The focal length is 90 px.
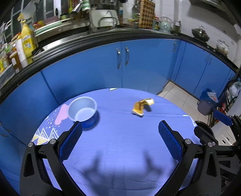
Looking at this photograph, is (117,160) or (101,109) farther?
(101,109)

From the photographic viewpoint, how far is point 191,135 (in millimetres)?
208

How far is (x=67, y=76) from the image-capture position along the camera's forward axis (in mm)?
322

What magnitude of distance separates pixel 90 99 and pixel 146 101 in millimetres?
161

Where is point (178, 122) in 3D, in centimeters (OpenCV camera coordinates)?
(18.8, 8.1, 24.9)

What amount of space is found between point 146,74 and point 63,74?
61.2 centimetres

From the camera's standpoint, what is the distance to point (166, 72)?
99.3 centimetres

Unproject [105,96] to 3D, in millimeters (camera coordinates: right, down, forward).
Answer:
(-55, -3, 335)

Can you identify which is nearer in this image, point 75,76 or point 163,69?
point 75,76

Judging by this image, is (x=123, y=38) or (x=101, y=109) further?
(x=123, y=38)

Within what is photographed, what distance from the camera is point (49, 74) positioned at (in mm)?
260

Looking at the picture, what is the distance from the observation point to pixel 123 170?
165 millimetres

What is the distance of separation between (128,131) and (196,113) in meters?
1.23

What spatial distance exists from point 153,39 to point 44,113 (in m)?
0.78

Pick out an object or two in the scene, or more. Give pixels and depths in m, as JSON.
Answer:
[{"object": "crumpled yellow wrapper", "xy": [141, 107], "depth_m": 0.268}, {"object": "blue-clothed table", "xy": [120, 143], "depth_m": 0.215}, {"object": "wrapper run blue cabinets", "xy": [135, 63], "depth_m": 0.563}, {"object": "empty blue bowl", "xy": [83, 110], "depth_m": 0.275}]

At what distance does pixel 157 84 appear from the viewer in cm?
100.8

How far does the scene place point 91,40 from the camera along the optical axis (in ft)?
1.02

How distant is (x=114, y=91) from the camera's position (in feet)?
1.17
